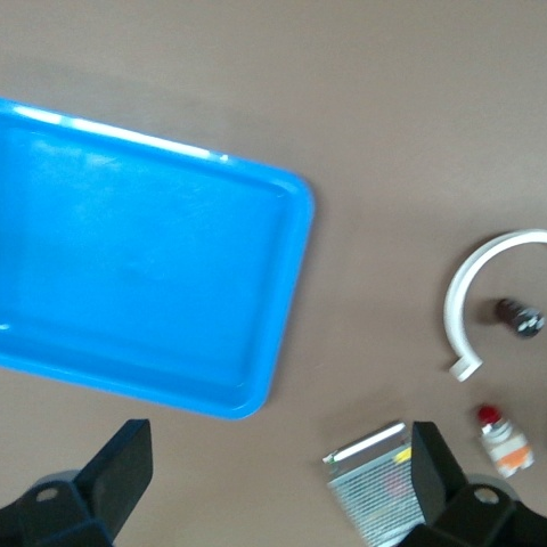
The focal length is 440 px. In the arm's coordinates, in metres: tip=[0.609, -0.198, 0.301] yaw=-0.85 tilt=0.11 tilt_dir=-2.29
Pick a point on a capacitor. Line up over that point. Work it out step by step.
Capacitor: pixel (520, 317)
Where the gripper would land: (294, 287)
Error right in the image ≈ 0.220 m
Error up in the image ≈ -0.032 m
Image right, in the arm's axes = (cos(yaw), sin(yaw)) = (cos(-0.85), sin(-0.85)) = (0.660, -0.751)
Image up, in the arm's axes = (-sin(yaw), cos(yaw)) = (0.751, 0.660)
Move = error right * image right + error up * image up = 0.220 * (0.660, -0.751) + (-0.032) * (0.751, 0.660) = (0.121, -0.186) m
New position = tip + move = (0.609, -0.198) + (0.121, -0.186) = (0.730, -0.384) m
Distance to move = sqrt(0.121^2 + (-0.186)^2) = 0.222 m
Lined up before the move (within 0.02 m)? 0.222 >= 0.02, so no
